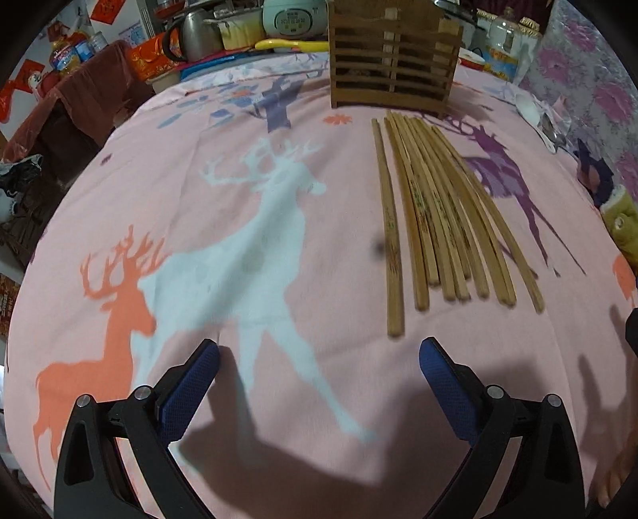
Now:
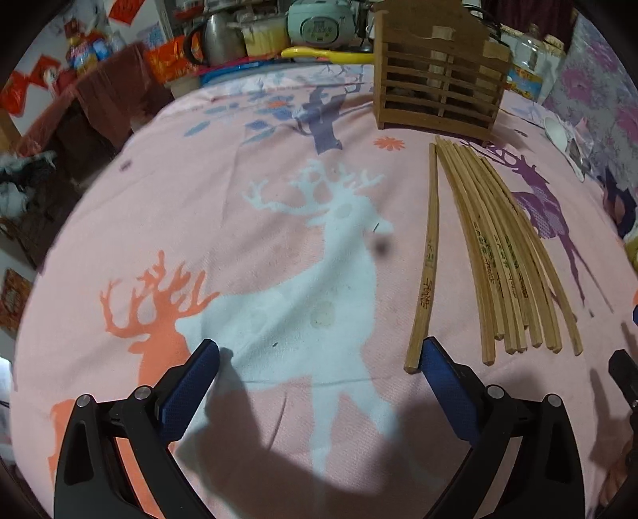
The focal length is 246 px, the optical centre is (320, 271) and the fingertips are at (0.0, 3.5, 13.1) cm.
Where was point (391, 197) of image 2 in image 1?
[330, 163]
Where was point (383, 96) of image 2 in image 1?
[334, 77]
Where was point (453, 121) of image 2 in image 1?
[405, 96]
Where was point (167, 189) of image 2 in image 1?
[139, 175]
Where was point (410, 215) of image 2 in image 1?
[348, 178]
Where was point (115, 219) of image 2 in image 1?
[95, 205]
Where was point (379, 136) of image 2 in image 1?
[329, 114]
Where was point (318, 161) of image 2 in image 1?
[267, 139]
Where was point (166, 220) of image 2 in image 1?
[137, 200]
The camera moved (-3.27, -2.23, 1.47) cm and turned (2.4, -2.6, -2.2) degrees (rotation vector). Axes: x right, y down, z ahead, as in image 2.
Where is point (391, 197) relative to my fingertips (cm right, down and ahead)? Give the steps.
Match in image 1: (330, 163)
Lens distortion: too large to triangulate
Estimated depth ≈ 16.5 cm
Right of the camera ≈ 5.1 cm
Down from the camera ≈ -5.3 cm
From the fingertips = (right, down, depth) − fingertips = (5.1, -5.3, 16.5) − (0.0, 3.5, 13.1) = (5.1, -8.8, 3.4) cm
Would closing now pinch that exact spot? no
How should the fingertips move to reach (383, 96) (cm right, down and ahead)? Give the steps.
Match in image 1: (334, 77)
Lens distortion: too large to triangulate
Estimated depth ≈ 19.9 cm
Right of the camera ≈ 6.5 cm
Down from the camera ≈ -17.9 cm
From the fingertips = (right, down, depth) − fingertips = (6.5, -17.9, 19.9) − (0.0, 3.5, 13.1) = (6.5, -21.4, 6.8) cm
Would closing now pinch that exact spot? no
